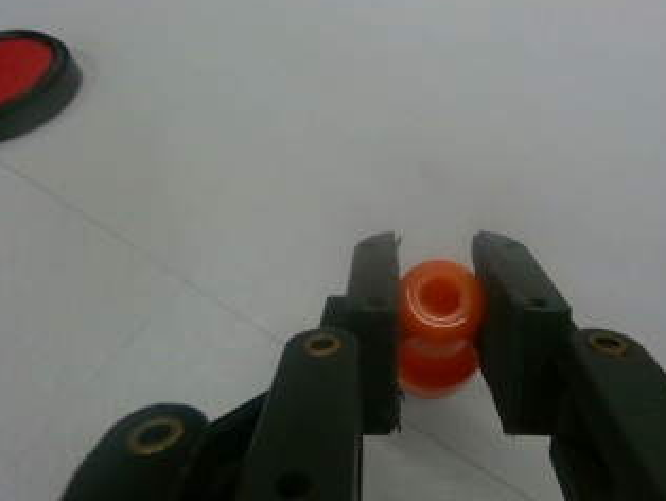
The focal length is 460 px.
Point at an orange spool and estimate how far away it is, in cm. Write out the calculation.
Pixel: (442, 294)
Endpoints: (439, 396), (443, 262)
Size in the image = √((443 − 439)² + (396 − 262)²) = 134 px
Actual size ≈ 2.8 cm
Depth = focal length × actual size ÷ size in the image = 460 × 2.8 ÷ 134 = 9.6 cm
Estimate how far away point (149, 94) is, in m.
0.215
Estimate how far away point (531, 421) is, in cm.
7.7
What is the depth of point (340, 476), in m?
0.047
